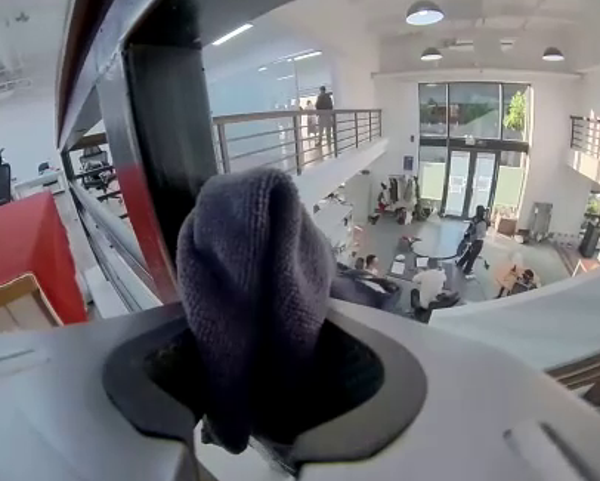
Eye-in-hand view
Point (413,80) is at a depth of 397.2 centimetres.
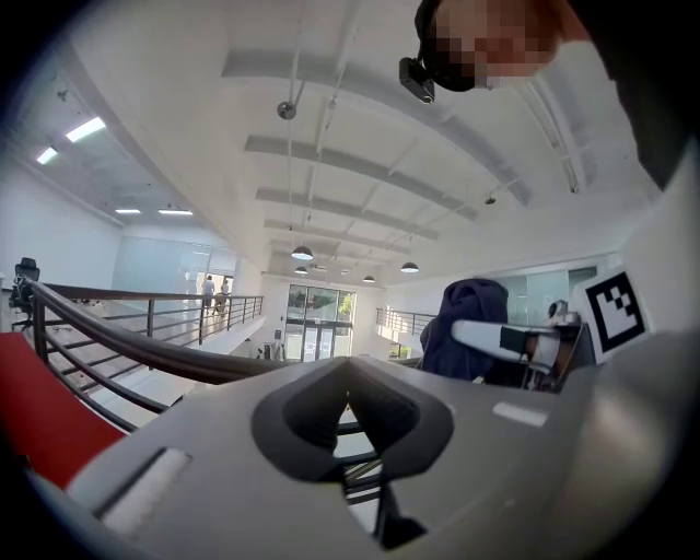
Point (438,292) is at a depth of 381.4 centimetres.
